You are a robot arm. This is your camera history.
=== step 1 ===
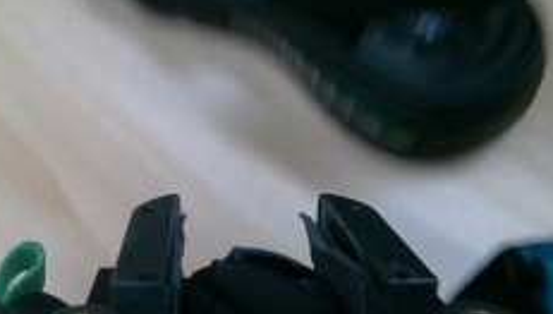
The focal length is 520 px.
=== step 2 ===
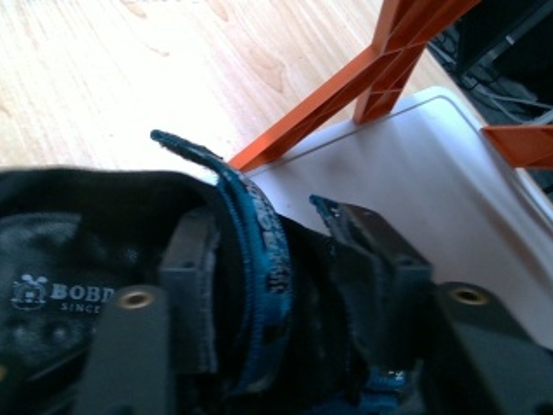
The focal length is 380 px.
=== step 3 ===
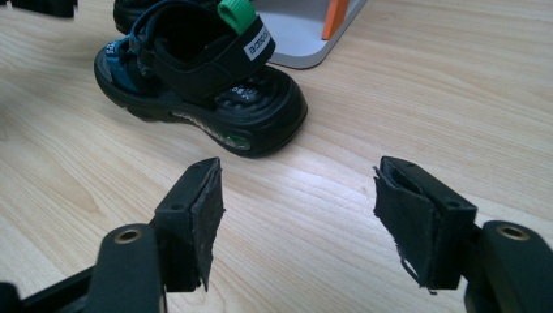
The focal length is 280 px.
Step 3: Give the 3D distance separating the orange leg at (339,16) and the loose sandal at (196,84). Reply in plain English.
The Euclidean distance from the orange leg at (339,16) to the loose sandal at (196,84) measures 15.8 centimetres.
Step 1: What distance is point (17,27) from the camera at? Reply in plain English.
The distance from the camera to point (17,27) is 20.0 centimetres.
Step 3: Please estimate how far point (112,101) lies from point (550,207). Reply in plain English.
The direct distance between point (112,101) and point (550,207) works out to 31.7 centimetres.
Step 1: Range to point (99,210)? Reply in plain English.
The z-distance from the camera to point (99,210) is 16.9 centimetres.
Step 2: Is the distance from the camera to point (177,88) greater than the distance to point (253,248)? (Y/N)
Y.
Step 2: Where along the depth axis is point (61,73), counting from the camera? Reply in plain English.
The distance from the camera to point (61,73) is 19.0 centimetres.
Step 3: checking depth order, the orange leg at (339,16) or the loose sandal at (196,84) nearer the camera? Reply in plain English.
In the depth comparison of the orange leg at (339,16) and the loose sandal at (196,84), the closer one is the loose sandal.
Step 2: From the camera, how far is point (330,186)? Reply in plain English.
Point (330,186) has a depth from the camera of 22.1 centimetres.
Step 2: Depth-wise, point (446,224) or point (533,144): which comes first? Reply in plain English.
Comparing point (446,224) and point (533,144), the smaller distance from the camera belongs to point (446,224).
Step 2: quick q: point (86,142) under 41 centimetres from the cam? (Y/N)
Y.
